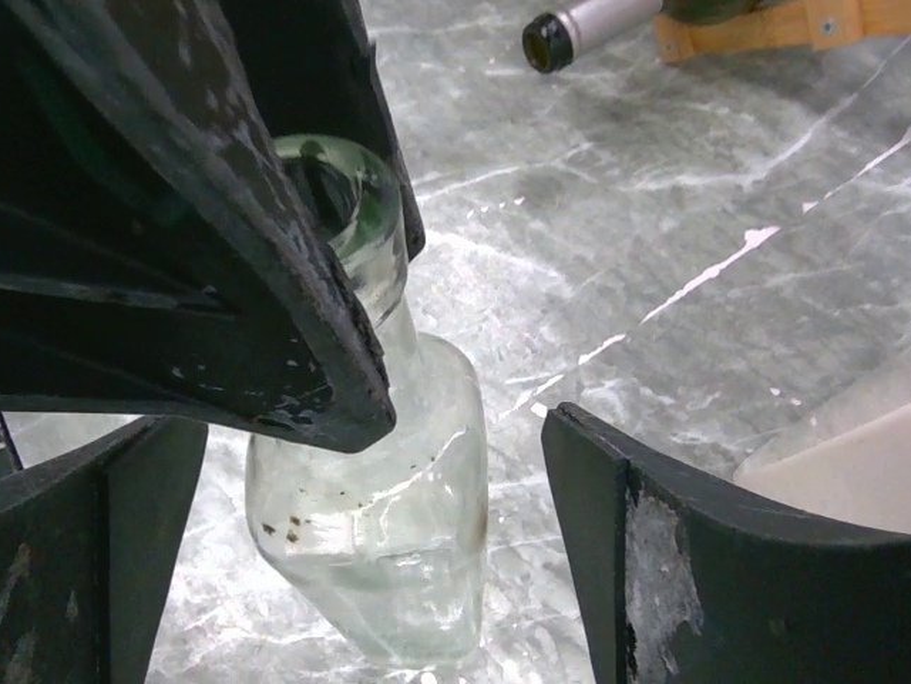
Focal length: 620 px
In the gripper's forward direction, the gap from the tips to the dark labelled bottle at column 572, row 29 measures 9.0in.
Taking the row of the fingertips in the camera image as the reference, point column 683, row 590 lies below it.
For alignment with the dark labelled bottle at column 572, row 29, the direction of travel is right.
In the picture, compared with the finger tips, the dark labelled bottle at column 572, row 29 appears higher.
